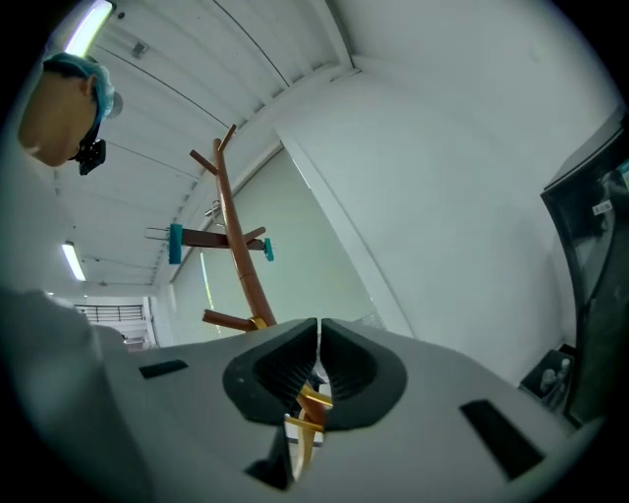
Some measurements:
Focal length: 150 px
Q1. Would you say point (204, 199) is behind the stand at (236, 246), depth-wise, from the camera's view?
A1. Yes

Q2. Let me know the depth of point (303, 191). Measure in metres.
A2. 1.145 m

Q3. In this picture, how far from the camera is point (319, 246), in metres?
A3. 1.018 m

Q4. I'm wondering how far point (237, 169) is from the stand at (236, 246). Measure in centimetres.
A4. 156.1 cm

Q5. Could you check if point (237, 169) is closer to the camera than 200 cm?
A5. Yes

